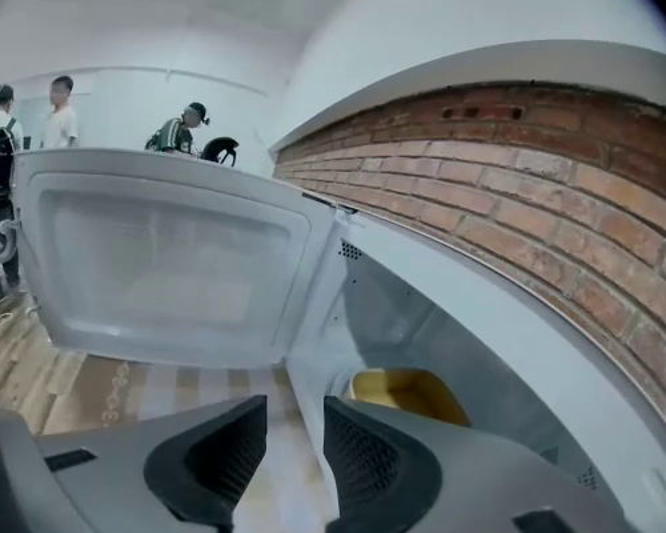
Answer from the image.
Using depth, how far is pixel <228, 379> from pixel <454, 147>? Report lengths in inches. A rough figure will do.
26 inches
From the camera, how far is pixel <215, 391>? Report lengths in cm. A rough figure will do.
19 centimetres
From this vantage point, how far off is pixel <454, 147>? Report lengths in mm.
447 millimetres
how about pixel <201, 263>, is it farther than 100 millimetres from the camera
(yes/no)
Yes
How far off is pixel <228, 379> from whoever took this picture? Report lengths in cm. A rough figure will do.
22 centimetres
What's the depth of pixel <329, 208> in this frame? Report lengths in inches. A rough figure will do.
8 inches
